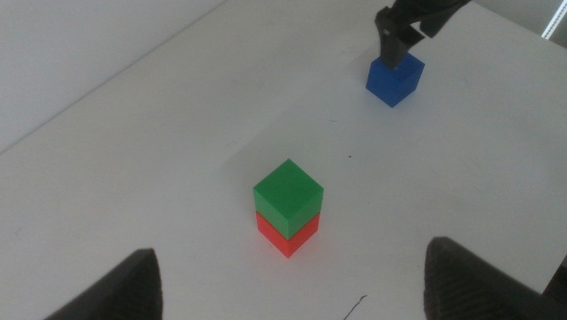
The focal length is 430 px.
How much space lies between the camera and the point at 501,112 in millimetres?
601

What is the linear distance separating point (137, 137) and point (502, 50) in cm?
55.5

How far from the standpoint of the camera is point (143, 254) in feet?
0.37

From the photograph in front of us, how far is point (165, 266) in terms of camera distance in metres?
0.50

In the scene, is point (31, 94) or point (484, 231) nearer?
point (484, 231)

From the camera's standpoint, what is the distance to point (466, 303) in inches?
3.67

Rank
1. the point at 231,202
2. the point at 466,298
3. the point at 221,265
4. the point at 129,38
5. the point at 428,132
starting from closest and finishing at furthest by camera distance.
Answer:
the point at 466,298
the point at 221,265
the point at 231,202
the point at 428,132
the point at 129,38

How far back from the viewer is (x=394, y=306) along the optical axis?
0.46 metres

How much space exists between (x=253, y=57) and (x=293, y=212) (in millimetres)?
349

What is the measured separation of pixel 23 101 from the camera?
562 mm

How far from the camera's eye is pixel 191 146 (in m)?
0.59

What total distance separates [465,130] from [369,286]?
26.0cm

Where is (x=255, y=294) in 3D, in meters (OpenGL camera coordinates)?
(-0.031, -0.148, -0.477)

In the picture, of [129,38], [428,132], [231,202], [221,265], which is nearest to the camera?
[221,265]

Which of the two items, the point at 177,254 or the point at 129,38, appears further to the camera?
the point at 129,38

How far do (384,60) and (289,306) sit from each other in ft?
0.97

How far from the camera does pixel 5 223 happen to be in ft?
1.77

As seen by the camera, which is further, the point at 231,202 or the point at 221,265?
the point at 231,202

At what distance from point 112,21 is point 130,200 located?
0.25 m

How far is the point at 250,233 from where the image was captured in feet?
1.70

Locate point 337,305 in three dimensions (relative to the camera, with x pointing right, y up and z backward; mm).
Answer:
(58, -157, -467)

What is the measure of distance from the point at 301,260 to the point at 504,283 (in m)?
0.42

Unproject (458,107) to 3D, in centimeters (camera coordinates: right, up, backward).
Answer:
(24.5, 7.4, -61.0)
